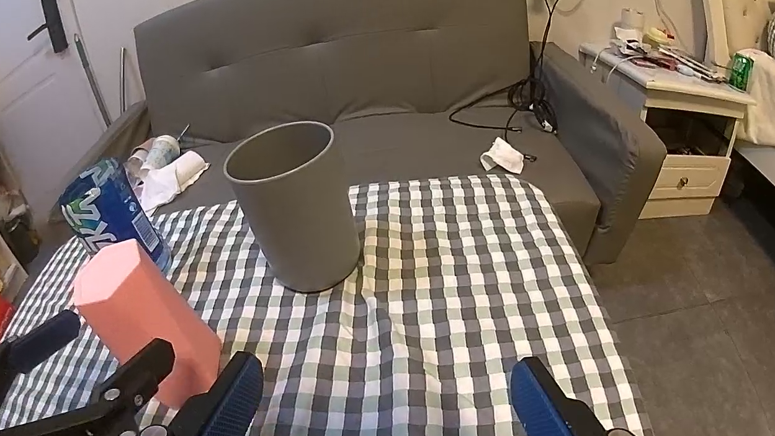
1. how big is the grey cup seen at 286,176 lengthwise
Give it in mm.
117 mm
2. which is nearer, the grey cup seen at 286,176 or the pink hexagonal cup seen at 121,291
the pink hexagonal cup
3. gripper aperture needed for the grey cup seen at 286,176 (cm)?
7 cm
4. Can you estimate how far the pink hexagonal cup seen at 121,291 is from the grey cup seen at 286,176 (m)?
0.11 m
